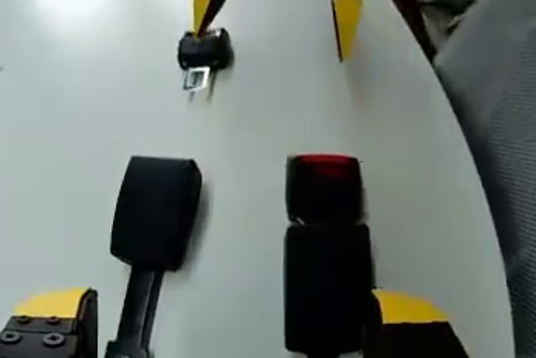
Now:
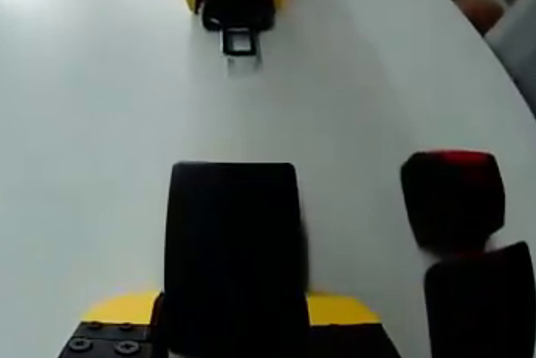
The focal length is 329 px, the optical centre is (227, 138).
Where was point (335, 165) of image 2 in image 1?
[248, 163]
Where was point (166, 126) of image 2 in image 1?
[148, 135]
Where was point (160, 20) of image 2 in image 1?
[158, 63]
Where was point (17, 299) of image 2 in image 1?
[47, 232]
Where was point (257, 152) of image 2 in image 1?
[199, 153]
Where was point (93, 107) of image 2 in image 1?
[107, 122]
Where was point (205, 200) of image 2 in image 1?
[147, 173]
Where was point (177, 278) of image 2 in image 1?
[126, 210]
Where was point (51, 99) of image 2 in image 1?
[82, 116]
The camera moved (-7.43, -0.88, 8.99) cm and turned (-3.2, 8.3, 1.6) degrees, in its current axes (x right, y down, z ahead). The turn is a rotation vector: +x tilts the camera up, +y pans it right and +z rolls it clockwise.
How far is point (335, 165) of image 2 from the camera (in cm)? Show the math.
Match in image 1: (248, 163)
Lens distortion: small
With the camera's turn undone = (248, 163) rotated by (3.2, -8.3, -1.6) degrees = (201, 145)
Parallax in x = 201 - 335 = -134 px
Pixels from centre = 201 - 227 = -26 px
Depth = (focal length * move right - pixels from centre * move ahead) / parallax = (329 * (-7.43) - (-26) * 8.99) / (-134) = (-2444.47 - (-233.74)) / (-134) = -2210.73 / (-134) = 16.5 cm
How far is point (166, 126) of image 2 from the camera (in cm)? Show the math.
Match in image 1: (148, 135)
Lens distortion: small
With the camera's turn undone = (148, 135) rotated by (3.2, -8.3, -1.6) degrees = (95, 119)
Parallax in x = 95 - 166 = -71 px
Pixels from centre = 95 - 227 = -132 px
Depth = (focal length * move right - pixels from centre * move ahead) / parallax = (329 * (-7.43) - (-132) * 8.99) / (-71) = (-2444.47 - (-1186.68)) / (-71) = -1257.79 / (-71) = 17.7 cm
